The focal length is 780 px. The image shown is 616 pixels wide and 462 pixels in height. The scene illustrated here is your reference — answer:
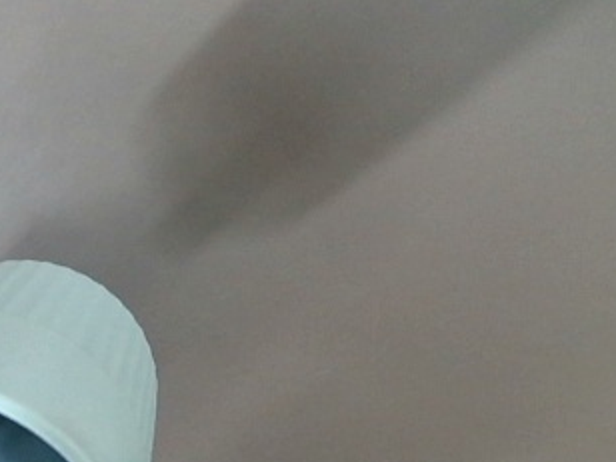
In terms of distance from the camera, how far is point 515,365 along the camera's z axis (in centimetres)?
35.0

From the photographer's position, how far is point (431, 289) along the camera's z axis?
33.5 cm

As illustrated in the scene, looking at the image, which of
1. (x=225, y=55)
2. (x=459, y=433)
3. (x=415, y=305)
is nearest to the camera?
(x=225, y=55)

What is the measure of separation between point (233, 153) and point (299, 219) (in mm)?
39

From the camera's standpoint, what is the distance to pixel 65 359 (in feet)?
0.526

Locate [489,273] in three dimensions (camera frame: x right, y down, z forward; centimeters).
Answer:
(7.3, 1.7, 33.2)

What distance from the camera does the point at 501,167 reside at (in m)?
0.314

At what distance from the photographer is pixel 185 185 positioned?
313 mm

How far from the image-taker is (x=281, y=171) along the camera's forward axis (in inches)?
12.29

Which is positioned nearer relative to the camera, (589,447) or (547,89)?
(547,89)

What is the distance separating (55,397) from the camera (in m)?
0.143

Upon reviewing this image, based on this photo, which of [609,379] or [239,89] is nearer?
[239,89]

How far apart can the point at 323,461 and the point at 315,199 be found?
130 millimetres

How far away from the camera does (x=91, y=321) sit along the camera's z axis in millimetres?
187

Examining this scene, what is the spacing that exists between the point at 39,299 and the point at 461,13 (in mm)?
188

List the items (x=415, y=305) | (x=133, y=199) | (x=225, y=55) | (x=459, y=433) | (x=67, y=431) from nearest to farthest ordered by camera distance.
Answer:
(x=67, y=431)
(x=225, y=55)
(x=133, y=199)
(x=415, y=305)
(x=459, y=433)

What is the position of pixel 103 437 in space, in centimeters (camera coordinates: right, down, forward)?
(-4.0, 4.0, 14.7)

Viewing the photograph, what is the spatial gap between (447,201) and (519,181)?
2.8 centimetres

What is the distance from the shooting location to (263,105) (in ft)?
0.991

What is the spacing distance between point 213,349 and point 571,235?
15.5 cm

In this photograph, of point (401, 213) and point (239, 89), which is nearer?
point (239, 89)

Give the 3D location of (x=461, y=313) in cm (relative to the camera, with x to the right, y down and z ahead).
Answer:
(6.3, 3.5, 33.9)

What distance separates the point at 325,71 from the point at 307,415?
0.512 ft
